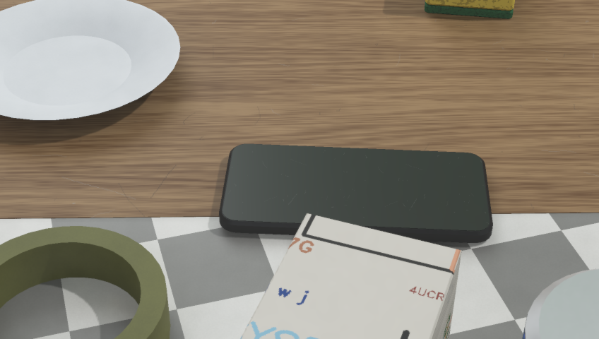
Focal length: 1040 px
- Looking at this photo, is the phone at (357, 191) farther from the camera than the plate at (80, 56)? Reply YES or NO.
= NO
- What's the depth of pixel (116, 308) in this frame, in cm?
= 50.5
- Which is the more distant of pixel (128, 297) and pixel (442, 320)?
= pixel (128, 297)
- how far away is pixel (346, 213) from the camera in this shot
Measure in cm.
= 54.7
- Could you estimate how far pixel (169, 30) is from the camera, in cm?
= 67.3
